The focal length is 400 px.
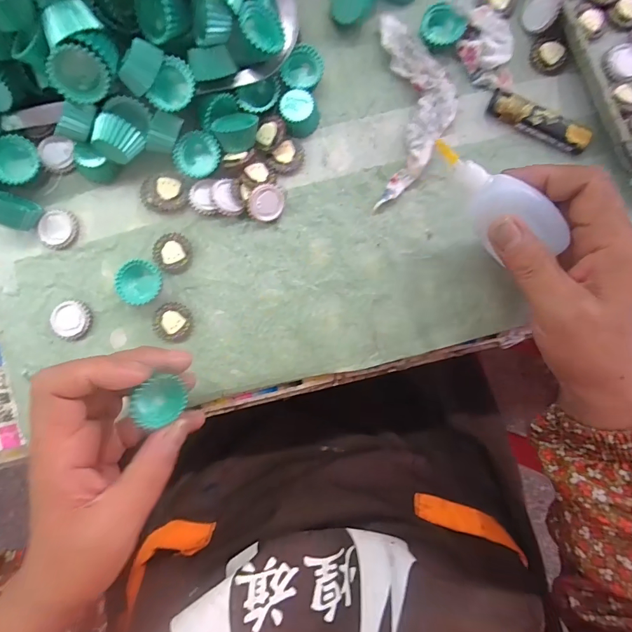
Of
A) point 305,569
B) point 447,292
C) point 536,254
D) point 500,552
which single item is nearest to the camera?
point 536,254

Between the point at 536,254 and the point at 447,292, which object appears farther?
the point at 447,292

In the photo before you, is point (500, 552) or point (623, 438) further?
point (500, 552)

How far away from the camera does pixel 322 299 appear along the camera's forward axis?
30.7 cm

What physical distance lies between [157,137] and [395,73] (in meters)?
0.184

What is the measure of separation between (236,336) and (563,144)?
28.8cm

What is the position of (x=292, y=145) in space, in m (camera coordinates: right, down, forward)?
(-0.018, -0.128, 0.302)

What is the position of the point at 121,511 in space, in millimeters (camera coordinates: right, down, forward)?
(-103, 103, 212)

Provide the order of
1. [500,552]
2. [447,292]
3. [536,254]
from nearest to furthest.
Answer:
[536,254], [447,292], [500,552]

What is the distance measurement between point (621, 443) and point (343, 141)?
27.5 cm

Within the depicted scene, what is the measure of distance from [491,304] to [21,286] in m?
0.356

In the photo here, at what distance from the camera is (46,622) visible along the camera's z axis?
209mm

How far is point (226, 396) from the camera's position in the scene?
0.303 meters

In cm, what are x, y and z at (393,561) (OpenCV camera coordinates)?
(4.5, 14.4, 23.5)

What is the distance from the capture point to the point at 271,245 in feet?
1.010

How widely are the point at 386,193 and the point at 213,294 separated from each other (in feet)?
0.495

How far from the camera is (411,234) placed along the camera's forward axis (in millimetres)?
308

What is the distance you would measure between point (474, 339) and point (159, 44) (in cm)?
30.0

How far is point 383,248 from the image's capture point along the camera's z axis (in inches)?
12.04

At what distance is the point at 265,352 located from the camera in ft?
1.005

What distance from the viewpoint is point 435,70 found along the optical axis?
306 millimetres

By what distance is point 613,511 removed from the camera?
0.244 meters

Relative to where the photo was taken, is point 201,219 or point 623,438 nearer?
point 623,438
